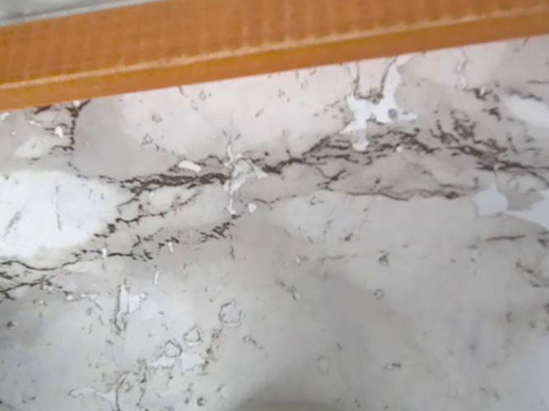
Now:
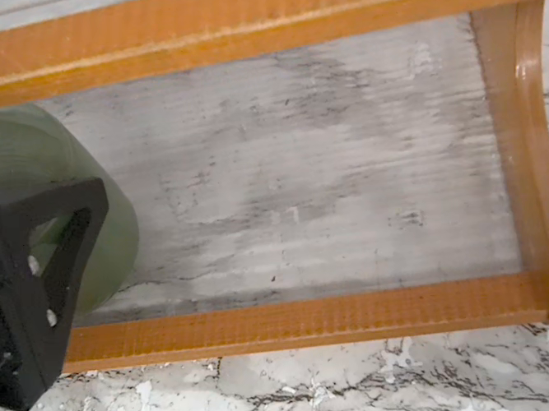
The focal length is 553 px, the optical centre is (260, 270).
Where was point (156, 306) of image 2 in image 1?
out of view
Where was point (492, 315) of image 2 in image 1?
out of view
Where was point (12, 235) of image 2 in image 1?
out of view
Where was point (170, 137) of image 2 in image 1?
out of view
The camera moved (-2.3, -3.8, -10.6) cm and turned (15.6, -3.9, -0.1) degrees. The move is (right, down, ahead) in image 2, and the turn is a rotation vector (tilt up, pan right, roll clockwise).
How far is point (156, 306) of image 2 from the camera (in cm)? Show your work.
Match in image 1: out of view, so can't triangulate
Estimated depth ≈ 29.2 cm
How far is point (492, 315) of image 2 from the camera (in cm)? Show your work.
Match in image 1: out of view, so can't triangulate
Estimated depth ≈ 23.1 cm
